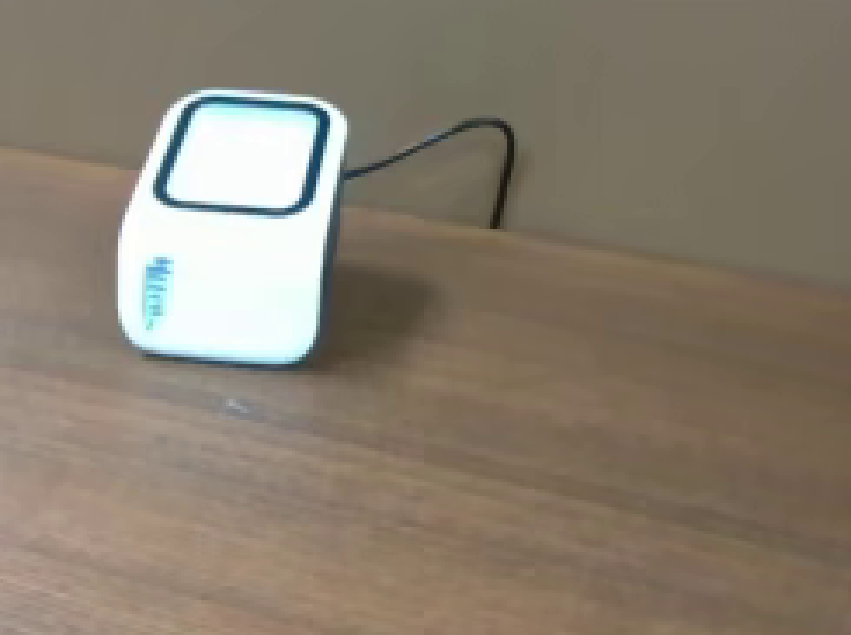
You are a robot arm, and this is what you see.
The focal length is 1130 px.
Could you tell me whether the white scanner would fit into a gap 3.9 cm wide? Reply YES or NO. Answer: NO
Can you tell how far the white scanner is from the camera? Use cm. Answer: 47.9 cm
